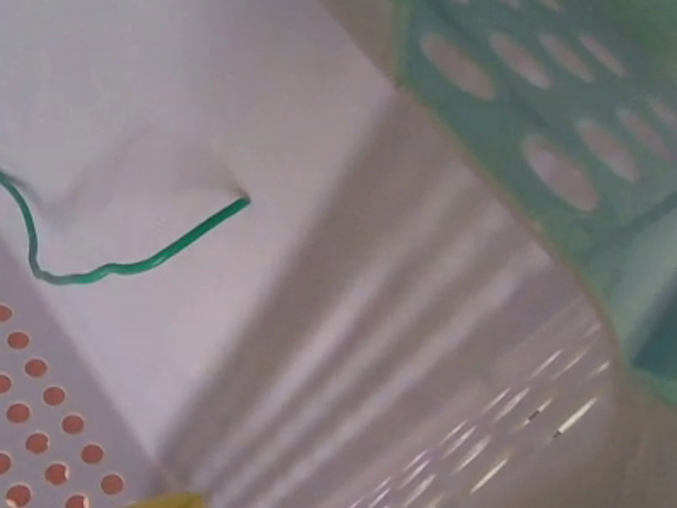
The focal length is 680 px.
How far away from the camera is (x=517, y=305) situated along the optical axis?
0.147 m

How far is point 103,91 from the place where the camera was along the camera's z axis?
22.3 cm

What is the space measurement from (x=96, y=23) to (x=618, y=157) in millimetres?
188

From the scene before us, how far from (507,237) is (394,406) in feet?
0.197

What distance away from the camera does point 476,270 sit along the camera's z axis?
151 mm

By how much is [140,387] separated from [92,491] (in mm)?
44

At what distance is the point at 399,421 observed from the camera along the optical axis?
17.9 centimetres

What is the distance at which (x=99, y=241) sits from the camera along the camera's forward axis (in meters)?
0.252

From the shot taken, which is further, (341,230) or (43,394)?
(43,394)

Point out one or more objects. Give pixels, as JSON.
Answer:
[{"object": "lilac wall", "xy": [505, 423]}]

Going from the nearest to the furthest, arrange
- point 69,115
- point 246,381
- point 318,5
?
1. point 318,5
2. point 246,381
3. point 69,115

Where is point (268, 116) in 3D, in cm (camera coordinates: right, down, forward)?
(-1.8, -3.6, 17.8)

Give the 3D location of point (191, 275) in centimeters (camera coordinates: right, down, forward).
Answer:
(-4.8, 0.7, 22.1)

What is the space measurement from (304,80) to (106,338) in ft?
0.506

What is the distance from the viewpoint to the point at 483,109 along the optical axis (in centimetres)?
6.3

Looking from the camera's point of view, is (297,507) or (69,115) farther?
(69,115)

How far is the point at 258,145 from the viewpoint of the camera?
0.184m

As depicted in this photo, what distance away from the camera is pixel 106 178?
0.237 metres
